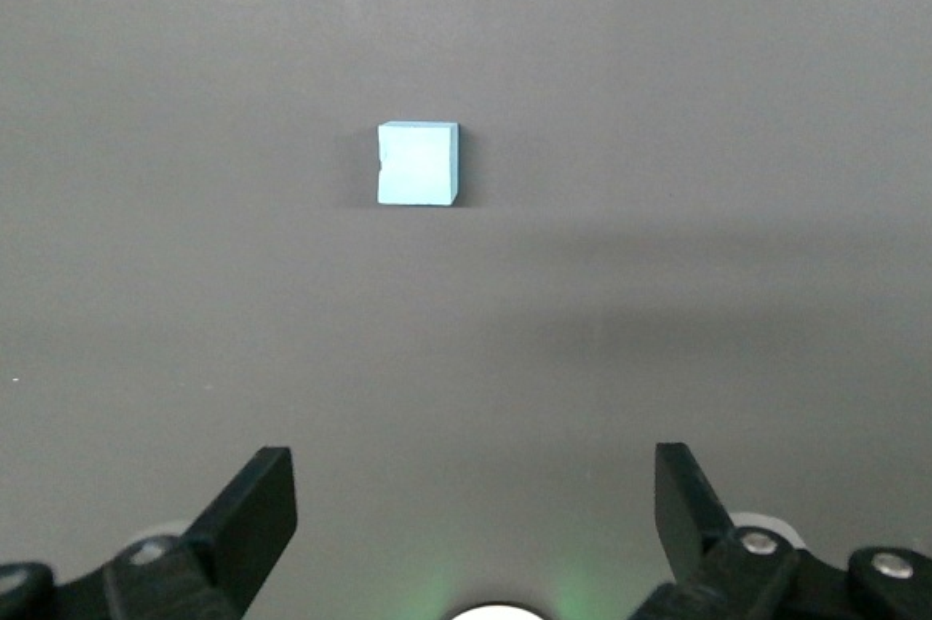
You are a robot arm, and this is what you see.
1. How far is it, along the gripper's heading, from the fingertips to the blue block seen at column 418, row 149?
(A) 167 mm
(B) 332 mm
B
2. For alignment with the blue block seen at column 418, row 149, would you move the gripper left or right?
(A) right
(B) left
B
